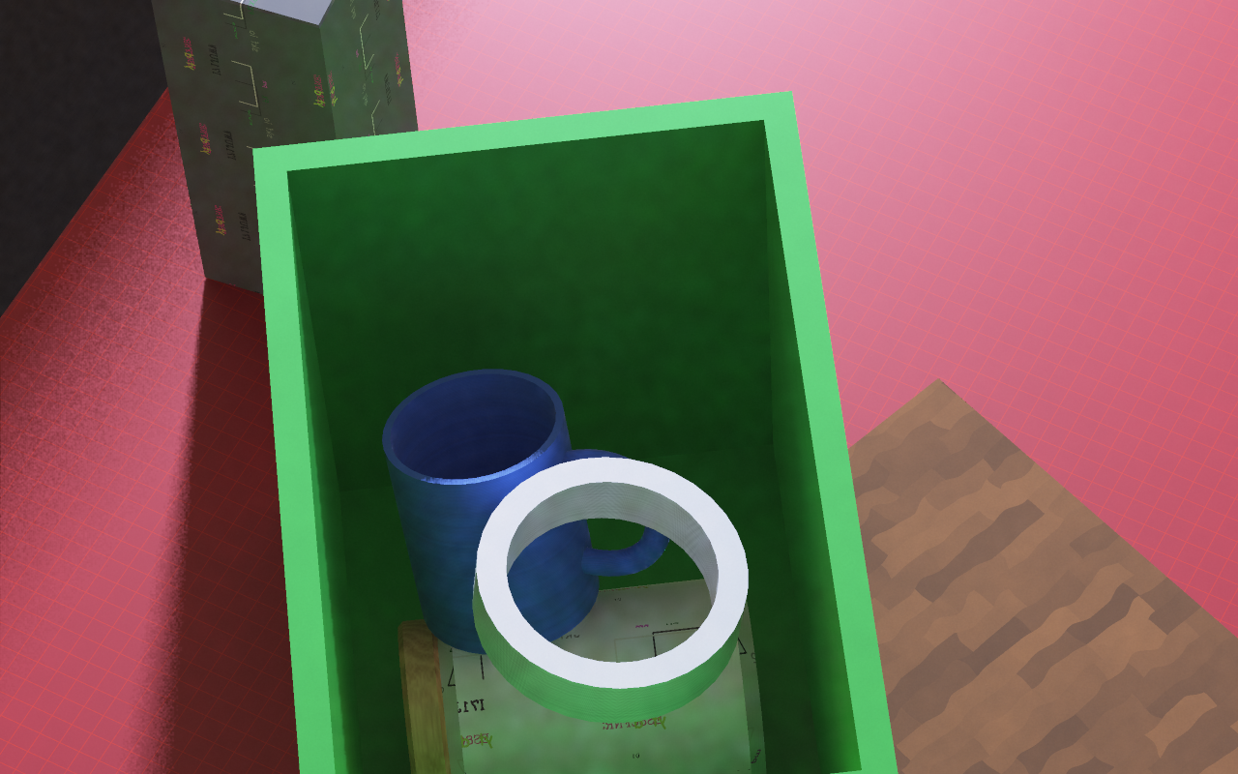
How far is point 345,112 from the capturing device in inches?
75.13

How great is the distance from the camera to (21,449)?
1.985m

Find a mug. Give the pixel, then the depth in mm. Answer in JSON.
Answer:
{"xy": [466, 479], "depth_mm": 1761}

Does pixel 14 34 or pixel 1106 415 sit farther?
pixel 14 34

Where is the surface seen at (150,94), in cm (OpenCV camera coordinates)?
(-24.2, -15.1, 251.4)

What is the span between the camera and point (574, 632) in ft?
5.968

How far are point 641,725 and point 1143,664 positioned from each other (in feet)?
0.726

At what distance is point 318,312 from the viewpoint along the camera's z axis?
185.9cm

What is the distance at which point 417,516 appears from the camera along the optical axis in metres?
1.780

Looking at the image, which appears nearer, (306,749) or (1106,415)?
(306,749)

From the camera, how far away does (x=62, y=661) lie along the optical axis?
1928mm

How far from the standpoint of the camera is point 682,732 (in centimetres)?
180.8

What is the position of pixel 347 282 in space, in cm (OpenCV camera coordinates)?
(-10.3, -4.0, 184.5)

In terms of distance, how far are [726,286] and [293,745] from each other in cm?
24.8

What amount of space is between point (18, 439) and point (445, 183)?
0.279 metres

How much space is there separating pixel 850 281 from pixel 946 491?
0.111m

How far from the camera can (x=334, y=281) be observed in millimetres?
1844
